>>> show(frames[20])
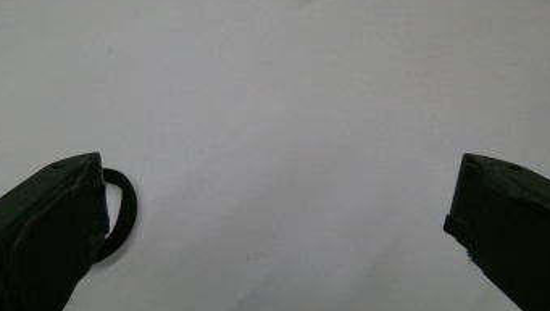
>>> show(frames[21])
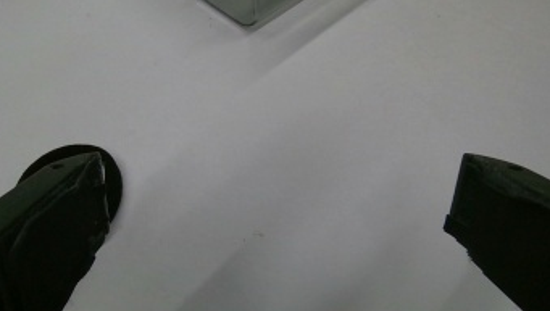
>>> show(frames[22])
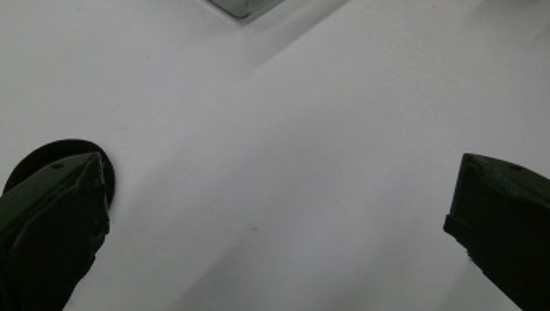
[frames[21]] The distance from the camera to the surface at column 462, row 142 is sixteen centimetres.
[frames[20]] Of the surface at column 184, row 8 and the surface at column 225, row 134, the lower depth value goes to the surface at column 225, row 134.
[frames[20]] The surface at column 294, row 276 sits fourteen centimetres from the camera.
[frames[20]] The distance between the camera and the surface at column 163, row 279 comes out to fourteen centimetres.
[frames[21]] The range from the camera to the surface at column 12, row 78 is eighteen centimetres.
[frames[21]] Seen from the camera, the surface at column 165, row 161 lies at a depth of fifteen centimetres.
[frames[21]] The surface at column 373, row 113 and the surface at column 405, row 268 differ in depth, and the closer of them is the surface at column 405, row 268.
